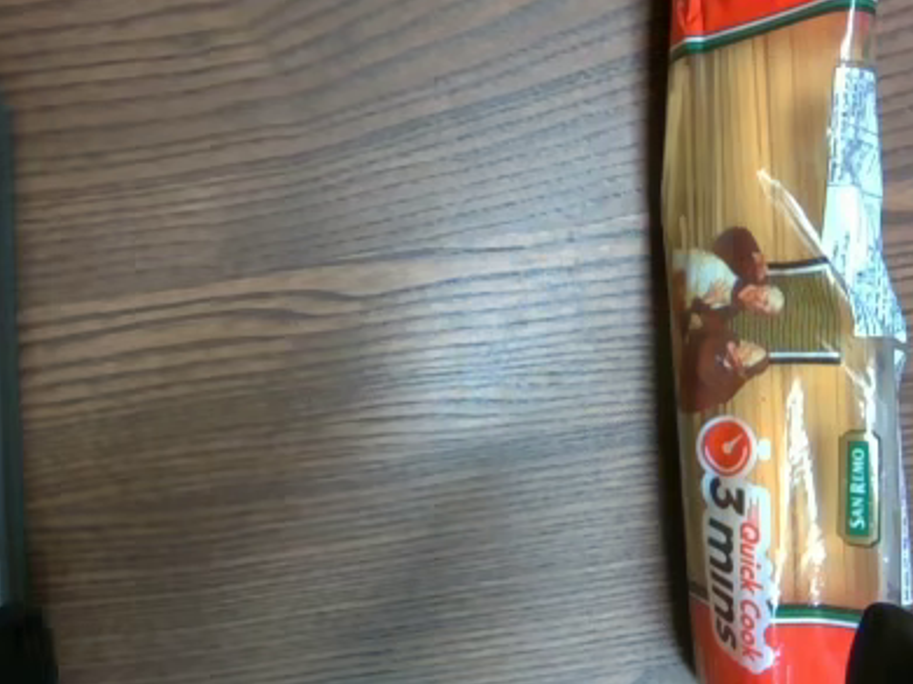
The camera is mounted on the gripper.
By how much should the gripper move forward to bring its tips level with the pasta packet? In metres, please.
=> around 0.137m
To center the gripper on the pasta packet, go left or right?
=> right
